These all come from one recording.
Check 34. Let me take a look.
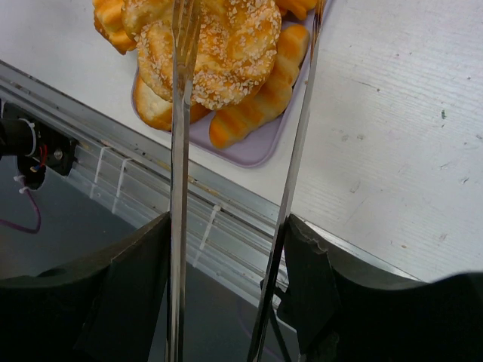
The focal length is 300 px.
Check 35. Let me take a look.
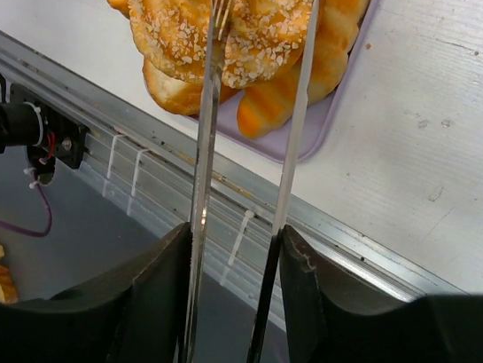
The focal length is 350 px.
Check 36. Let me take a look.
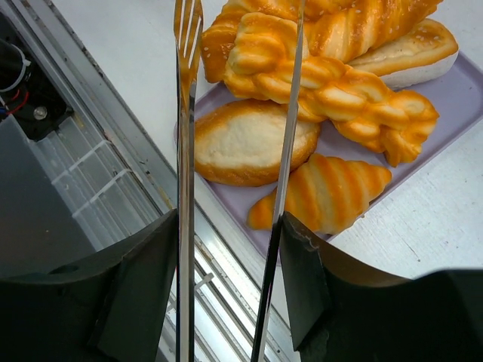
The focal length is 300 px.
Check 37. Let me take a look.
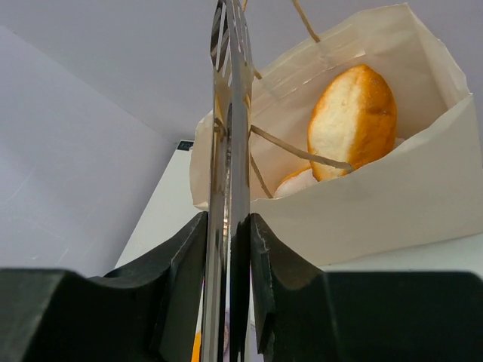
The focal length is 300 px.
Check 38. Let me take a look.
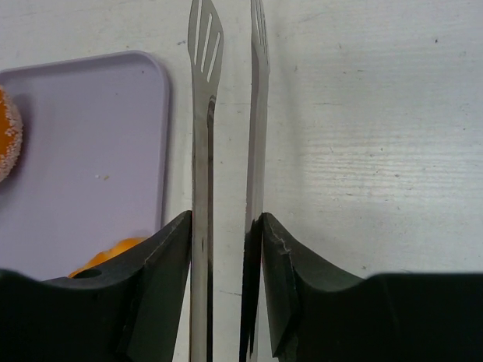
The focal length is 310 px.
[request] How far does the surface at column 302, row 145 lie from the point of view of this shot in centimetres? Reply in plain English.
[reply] The depth is 20.2 cm.
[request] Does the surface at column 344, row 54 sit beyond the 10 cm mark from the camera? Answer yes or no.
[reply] yes
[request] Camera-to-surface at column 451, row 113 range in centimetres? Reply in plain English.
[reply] About 17.3 cm.
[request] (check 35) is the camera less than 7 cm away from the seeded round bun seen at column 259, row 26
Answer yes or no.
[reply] no
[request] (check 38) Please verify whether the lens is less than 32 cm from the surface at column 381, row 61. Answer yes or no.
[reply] yes
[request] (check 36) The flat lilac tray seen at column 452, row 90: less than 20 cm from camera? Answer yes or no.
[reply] no
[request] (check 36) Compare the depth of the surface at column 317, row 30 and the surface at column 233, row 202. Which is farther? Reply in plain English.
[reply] The surface at column 233, row 202 is more distant.
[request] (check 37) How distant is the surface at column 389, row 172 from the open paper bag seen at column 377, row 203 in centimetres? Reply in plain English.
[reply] approx 6.3 cm
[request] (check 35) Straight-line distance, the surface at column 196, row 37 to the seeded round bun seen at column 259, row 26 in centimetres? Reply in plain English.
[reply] Approximately 3.5 cm.
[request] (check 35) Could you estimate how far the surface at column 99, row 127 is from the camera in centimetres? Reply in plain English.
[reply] I'd estimate 48.2 cm.
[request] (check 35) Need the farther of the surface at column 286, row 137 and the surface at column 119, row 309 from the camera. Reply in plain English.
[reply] The surface at column 286, row 137 is more distant.
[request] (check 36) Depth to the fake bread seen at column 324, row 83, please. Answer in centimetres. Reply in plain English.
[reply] Roughly 26.3 cm from the viewpoint.
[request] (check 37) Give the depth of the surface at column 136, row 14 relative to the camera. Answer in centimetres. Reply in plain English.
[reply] Estimated at 47.3 cm.
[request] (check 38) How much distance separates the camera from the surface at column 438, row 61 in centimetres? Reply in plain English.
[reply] About 17.7 cm.
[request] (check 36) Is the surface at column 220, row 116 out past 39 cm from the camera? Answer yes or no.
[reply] no
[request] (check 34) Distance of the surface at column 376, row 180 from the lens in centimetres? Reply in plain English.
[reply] Its depth is about 30.2 cm.
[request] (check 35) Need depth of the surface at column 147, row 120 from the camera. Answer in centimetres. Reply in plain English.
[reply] Depth: 43.0 cm.
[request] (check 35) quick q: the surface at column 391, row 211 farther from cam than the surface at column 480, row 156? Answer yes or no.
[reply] yes
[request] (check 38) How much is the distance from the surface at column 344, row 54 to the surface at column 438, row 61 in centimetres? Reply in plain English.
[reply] It's about 5.4 cm.
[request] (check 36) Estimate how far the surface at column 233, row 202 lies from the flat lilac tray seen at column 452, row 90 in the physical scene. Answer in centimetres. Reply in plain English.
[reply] Around 27.4 cm, point to point.
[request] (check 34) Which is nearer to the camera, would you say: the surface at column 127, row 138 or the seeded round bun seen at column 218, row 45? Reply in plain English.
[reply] The seeded round bun seen at column 218, row 45 is closer.
